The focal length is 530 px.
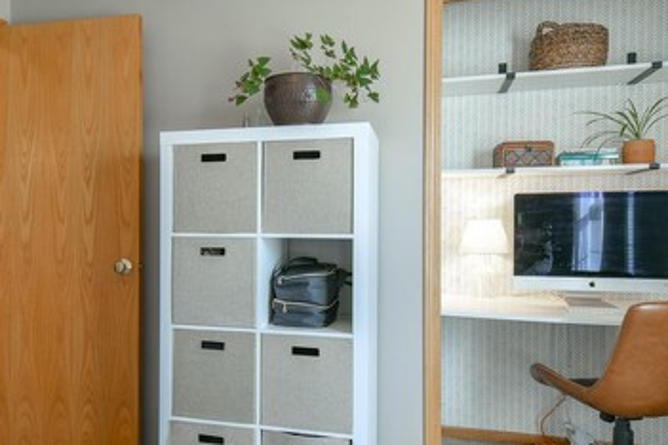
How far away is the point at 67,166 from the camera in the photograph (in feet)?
7.76

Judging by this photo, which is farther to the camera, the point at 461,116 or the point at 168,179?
the point at 461,116

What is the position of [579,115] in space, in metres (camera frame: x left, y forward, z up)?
(-1.24, 2.88, 0.55)

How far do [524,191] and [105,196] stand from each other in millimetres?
2116

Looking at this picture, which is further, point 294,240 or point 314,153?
point 294,240

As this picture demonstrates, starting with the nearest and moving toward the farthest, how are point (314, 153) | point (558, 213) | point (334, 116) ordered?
point (314, 153), point (334, 116), point (558, 213)

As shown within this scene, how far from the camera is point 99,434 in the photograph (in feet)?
7.62

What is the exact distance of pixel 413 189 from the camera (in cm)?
224

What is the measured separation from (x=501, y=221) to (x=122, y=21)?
2.12 meters

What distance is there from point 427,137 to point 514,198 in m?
0.80

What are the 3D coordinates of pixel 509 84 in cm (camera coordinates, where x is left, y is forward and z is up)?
(-85, 274, 68)

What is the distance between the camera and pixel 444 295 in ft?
9.61

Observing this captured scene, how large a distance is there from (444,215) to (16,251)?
2.19 metres

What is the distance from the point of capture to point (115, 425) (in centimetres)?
232

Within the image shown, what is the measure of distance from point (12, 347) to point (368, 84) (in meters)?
2.04

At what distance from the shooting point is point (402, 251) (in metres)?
2.25

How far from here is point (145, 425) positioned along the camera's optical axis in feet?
7.91

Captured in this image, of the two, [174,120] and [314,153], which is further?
[174,120]

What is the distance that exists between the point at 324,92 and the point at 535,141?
4.24 feet

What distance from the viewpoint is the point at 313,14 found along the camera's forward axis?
232 centimetres

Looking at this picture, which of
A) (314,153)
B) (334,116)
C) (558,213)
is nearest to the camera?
(314,153)

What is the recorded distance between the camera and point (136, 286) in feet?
7.59

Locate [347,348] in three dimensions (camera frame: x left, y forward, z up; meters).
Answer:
(-0.04, 1.87, -0.45)
